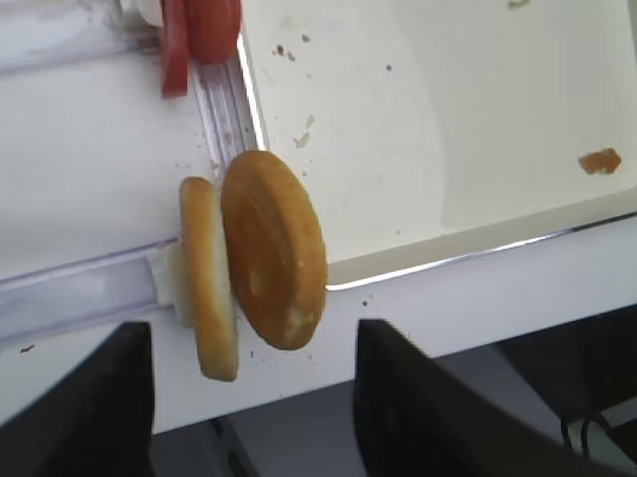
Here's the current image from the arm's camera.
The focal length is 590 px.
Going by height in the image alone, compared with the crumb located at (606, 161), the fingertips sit lower.
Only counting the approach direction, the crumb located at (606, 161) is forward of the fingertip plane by 246 millimetres.
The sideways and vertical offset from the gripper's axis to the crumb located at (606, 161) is 216 millimetres right and 25 millimetres down.
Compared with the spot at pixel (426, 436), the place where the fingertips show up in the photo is higher.
